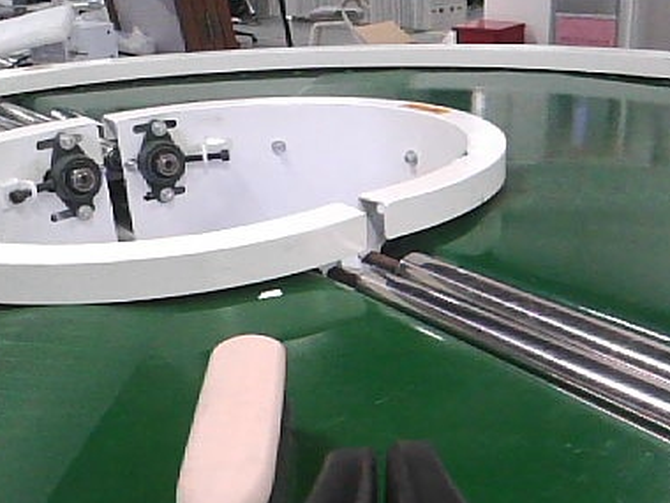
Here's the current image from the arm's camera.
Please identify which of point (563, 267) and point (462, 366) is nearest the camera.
point (462, 366)
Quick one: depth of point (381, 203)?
~71.5 cm
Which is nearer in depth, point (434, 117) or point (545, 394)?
point (545, 394)
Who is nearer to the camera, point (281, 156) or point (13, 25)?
point (281, 156)
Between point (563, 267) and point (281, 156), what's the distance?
~58.1 cm
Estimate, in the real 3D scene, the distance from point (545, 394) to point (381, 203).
~27.0 cm
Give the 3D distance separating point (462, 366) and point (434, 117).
~56.3 cm
